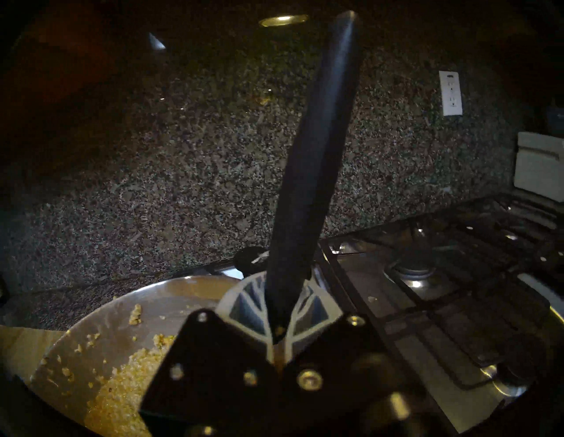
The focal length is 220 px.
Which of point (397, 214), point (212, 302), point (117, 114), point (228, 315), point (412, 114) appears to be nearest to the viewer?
point (228, 315)

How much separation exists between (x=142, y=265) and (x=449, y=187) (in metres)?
0.82

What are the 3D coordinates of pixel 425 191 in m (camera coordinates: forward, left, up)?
(0.522, -0.383, 0.065)

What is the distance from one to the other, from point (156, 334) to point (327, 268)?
25.9 cm

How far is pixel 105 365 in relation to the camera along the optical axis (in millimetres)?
159

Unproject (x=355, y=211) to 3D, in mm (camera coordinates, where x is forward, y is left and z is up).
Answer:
(516, -189, 13)

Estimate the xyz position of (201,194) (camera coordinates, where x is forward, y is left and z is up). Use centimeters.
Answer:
(46.2, 16.8, 4.8)

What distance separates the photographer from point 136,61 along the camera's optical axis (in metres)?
0.36

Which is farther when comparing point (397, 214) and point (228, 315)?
point (397, 214)

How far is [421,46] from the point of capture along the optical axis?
1.333ft

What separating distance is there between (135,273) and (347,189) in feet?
1.83

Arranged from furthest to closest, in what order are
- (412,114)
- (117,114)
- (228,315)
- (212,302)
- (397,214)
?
1. (397,214)
2. (412,114)
3. (117,114)
4. (212,302)
5. (228,315)

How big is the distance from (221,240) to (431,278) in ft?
1.38

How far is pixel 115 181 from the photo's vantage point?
1.406 feet

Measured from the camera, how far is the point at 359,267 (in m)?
0.36

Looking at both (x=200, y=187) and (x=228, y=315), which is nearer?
(x=228, y=315)

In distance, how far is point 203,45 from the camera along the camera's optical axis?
370mm

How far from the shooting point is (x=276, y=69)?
0.40 metres

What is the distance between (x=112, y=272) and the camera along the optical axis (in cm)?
49.1

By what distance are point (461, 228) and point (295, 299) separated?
1.519 ft

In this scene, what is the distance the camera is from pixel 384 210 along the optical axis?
1.719 ft

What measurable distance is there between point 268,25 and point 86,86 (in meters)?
0.40

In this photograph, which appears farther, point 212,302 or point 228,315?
point 212,302
